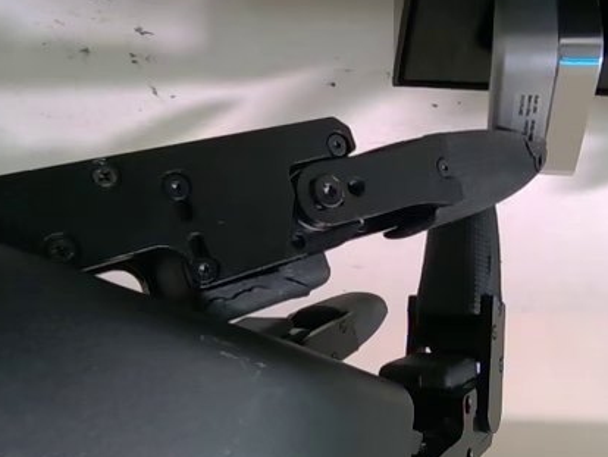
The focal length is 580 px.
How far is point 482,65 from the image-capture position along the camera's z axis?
17.1cm

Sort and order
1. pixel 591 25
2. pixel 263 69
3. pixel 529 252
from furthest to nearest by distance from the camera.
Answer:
pixel 529 252 → pixel 263 69 → pixel 591 25

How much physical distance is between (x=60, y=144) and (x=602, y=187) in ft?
1.039

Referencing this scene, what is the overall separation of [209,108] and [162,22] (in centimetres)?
6.0

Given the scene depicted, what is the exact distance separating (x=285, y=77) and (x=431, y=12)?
0.109 m

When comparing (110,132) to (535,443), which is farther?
(535,443)

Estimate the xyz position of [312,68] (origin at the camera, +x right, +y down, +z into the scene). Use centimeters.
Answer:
(0.4, -6.7, 24.5)

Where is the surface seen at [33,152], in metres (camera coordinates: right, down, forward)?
(-0.149, -0.042, 0.337)

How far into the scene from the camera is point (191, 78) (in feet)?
0.851

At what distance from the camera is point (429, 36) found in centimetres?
16.1

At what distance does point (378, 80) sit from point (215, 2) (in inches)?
3.01

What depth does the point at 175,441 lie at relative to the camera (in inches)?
2.50

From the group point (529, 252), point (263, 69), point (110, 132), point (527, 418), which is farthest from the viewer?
point (527, 418)

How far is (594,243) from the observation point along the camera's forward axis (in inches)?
17.47

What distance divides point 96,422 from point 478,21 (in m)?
0.139

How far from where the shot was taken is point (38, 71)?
0.262 meters

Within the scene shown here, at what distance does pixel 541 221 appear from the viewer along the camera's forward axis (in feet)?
1.323

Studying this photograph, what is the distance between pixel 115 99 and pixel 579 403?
791 mm

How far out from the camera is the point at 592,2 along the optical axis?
126 millimetres

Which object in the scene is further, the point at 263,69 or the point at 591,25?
the point at 263,69

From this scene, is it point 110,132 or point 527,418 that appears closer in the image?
point 110,132

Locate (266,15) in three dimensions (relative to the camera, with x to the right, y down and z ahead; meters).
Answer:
(-0.013, -0.078, 0.216)

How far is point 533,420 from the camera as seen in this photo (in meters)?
0.813
